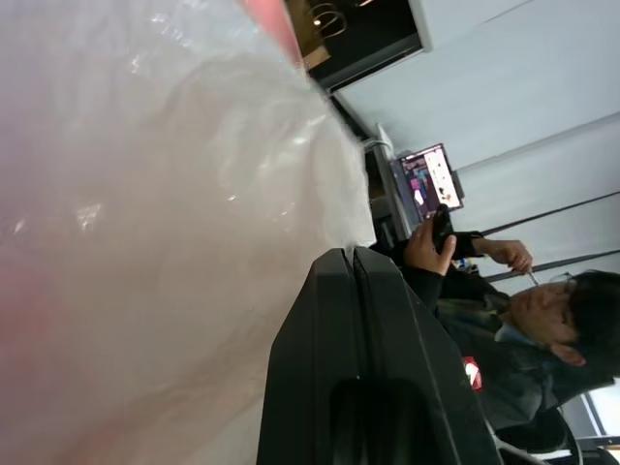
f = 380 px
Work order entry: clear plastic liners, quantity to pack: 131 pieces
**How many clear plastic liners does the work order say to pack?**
The work order says to pack 131 pieces.

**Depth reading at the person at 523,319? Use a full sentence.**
The z-distance from the camera to the person at 523,319 is 36.7 inches.

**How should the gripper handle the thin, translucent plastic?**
Pinch it gently and lift it slowly so the thin plastic doesn't tear.

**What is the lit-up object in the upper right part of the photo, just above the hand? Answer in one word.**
Screen

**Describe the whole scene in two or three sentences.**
A black gripper points into the view from the bottom, next to a large sheet of pale, translucent plastic that fills the left side. On the right, a dark-haired person in dark clothes holds a black object in one hand and has the other hand raised near their face. The view is tilted, with a lit display and white walls or panels in the background.

